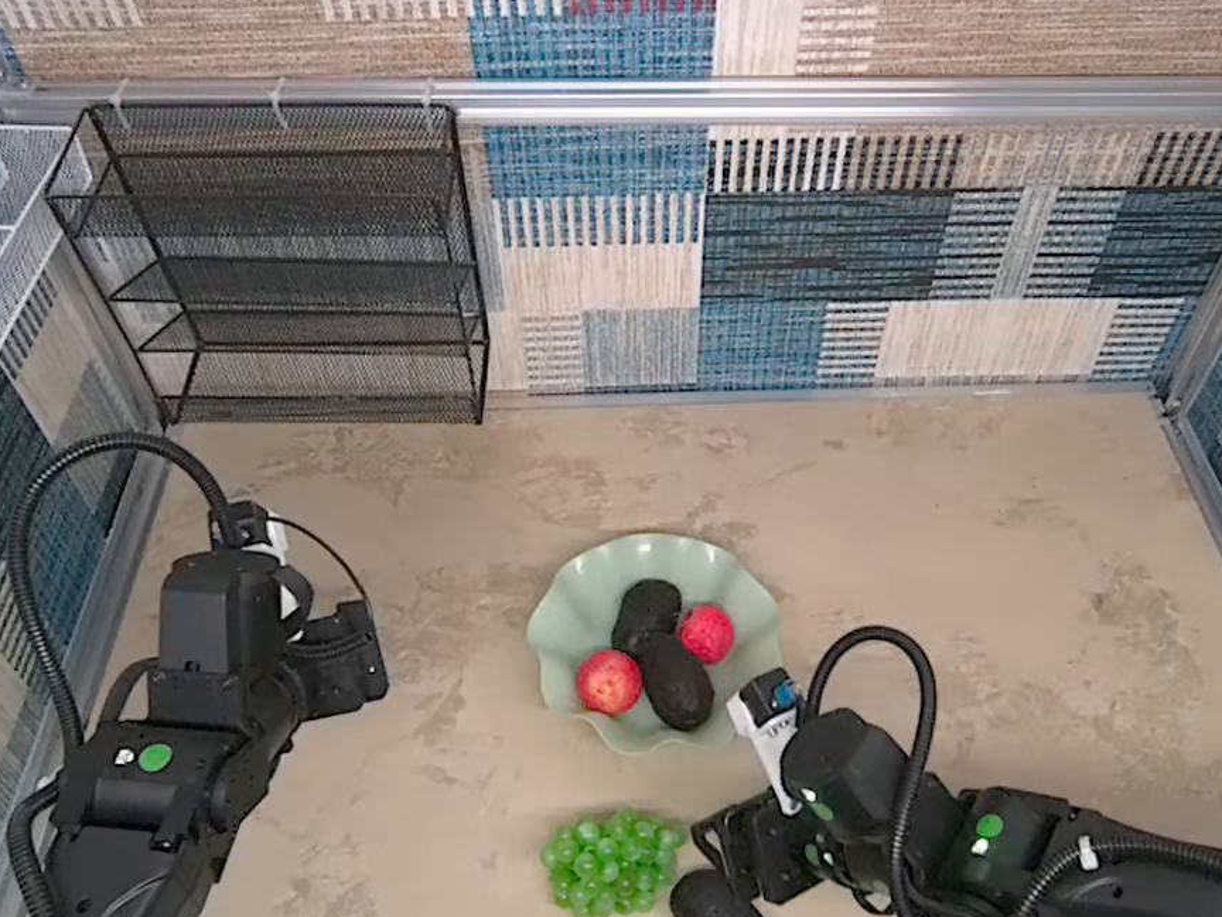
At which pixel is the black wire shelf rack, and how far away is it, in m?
(314, 259), 1.123 m
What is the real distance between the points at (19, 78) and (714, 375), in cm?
74.3
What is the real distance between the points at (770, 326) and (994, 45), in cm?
37.1
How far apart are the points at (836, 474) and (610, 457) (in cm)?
25.0
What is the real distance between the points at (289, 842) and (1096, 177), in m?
0.981
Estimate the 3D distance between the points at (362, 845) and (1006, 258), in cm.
87.0
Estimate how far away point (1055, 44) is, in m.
0.956
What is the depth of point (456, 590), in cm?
106.9
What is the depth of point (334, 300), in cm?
116.4
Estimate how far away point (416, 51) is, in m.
0.946
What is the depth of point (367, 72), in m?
0.958
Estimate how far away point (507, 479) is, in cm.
117.6
